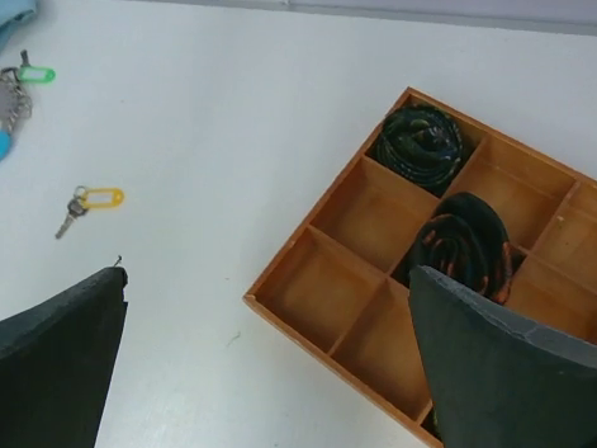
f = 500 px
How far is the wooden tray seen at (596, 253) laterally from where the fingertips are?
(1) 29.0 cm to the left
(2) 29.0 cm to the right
(2) 29.0 cm to the right
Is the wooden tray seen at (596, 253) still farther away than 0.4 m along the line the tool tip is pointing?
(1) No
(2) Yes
(1) No
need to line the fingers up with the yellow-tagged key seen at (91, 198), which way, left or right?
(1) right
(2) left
(2) left
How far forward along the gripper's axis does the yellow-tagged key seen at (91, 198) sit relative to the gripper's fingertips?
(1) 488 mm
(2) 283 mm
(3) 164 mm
(2) 283 mm
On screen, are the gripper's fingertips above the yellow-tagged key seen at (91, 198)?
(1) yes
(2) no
(2) no
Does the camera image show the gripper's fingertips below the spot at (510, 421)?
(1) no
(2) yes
(1) no
